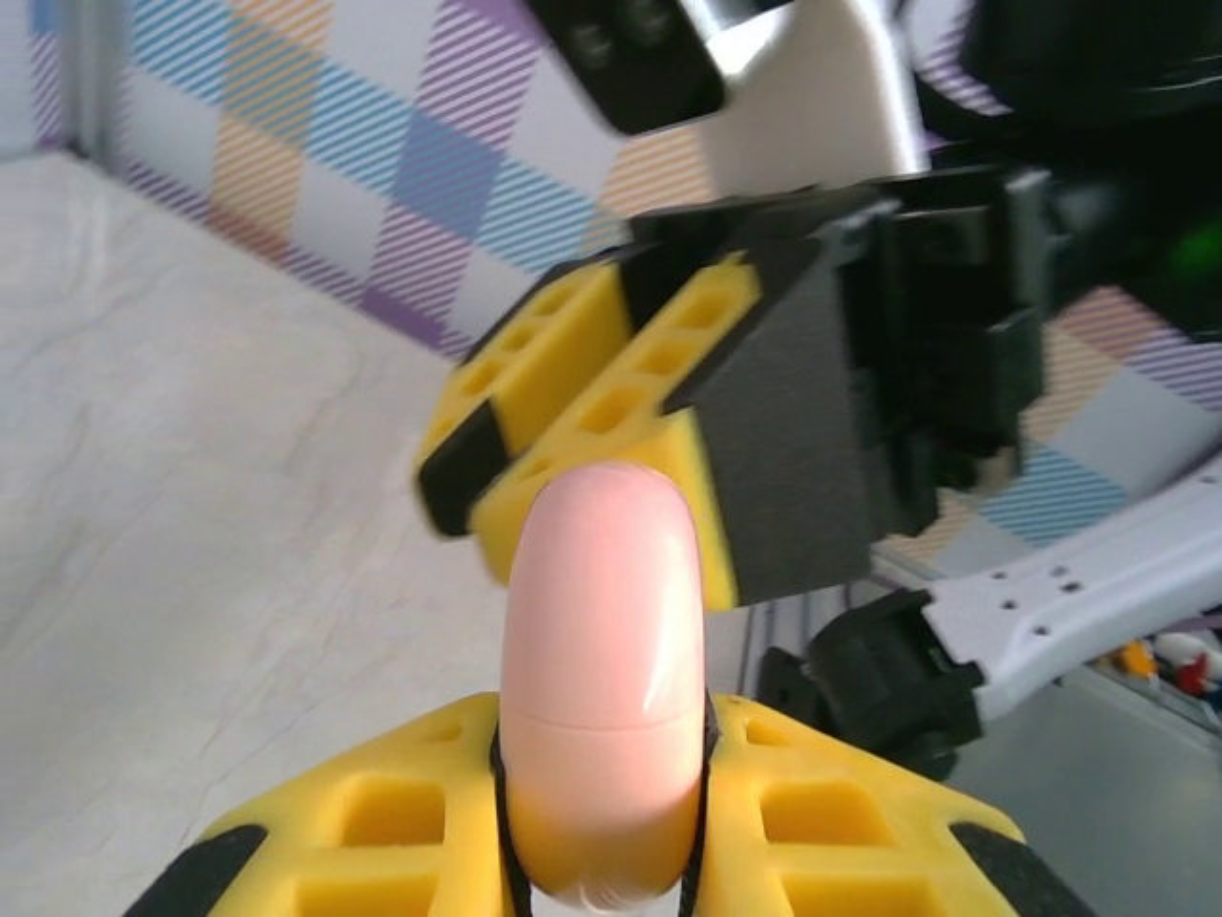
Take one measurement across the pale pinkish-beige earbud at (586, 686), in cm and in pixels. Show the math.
Real span ≈ 1.8 cm
Endpoints: (503, 686), (703, 686)
Span in pixels = 703 - 503 = 200 px
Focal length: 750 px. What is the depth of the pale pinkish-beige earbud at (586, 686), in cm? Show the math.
Depth = focal length · real span / span in pixels = 750 · 1.8 / 200 = 6.8 cm
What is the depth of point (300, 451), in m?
0.512
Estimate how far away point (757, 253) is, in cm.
12.5
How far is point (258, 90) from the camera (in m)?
0.664
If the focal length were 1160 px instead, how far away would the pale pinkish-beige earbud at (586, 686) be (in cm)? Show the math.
Depth = focal length · real span / span in pixels = 1160 · 1.8 / 200 = 10.4 cm
